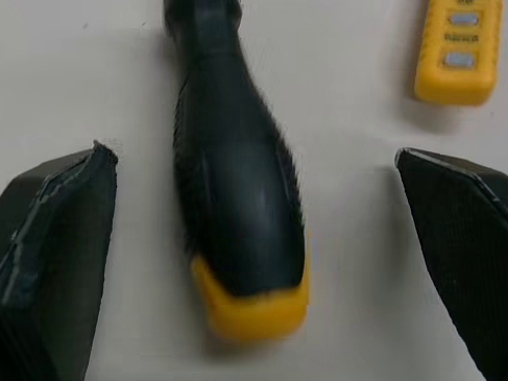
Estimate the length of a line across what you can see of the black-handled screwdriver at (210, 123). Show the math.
Real size ≈ 2.1 cm
Edge pixels: (175, 130), (270, 113)
Size in the image = √((270 − 175)² + (130 − 113)²) = 97 px
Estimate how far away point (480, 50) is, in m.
0.104
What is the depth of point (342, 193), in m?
0.103
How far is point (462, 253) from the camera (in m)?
0.073
